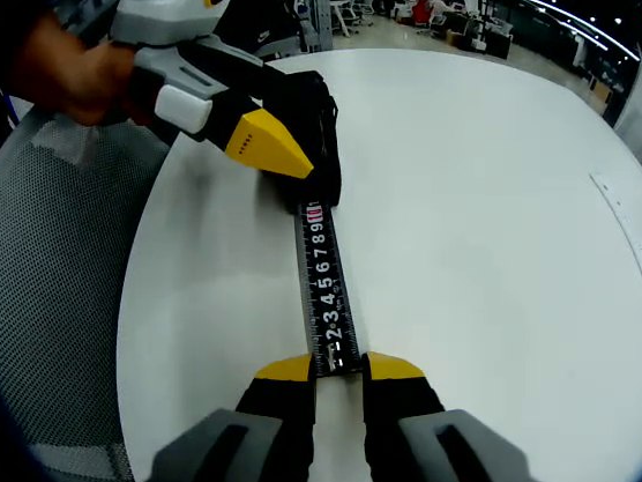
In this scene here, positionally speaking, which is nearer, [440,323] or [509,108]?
[440,323]

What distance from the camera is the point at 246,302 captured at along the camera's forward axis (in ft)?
0.493

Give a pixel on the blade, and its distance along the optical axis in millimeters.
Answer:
(322, 279), 134 millimeters

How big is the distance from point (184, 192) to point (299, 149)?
0.155 m

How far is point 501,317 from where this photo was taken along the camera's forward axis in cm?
12.0

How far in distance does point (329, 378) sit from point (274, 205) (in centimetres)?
13.2

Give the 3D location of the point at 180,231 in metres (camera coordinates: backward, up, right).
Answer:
(-0.189, 0.008, -0.124)

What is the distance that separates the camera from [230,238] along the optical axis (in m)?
0.178

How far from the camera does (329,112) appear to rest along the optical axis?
14.1 cm

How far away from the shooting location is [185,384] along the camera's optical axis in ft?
0.404

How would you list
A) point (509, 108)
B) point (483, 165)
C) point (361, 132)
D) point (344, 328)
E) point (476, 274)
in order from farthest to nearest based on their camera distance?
point (509, 108), point (361, 132), point (483, 165), point (476, 274), point (344, 328)

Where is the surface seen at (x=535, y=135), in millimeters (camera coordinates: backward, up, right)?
(-216, 148, 294)

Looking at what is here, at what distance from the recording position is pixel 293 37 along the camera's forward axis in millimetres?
709

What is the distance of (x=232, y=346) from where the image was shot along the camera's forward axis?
136 mm

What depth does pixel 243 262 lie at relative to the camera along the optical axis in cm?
16.6

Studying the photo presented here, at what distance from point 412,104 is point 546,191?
19.1 centimetres

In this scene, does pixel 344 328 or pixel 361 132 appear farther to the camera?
pixel 361 132

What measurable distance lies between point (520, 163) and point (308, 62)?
402mm
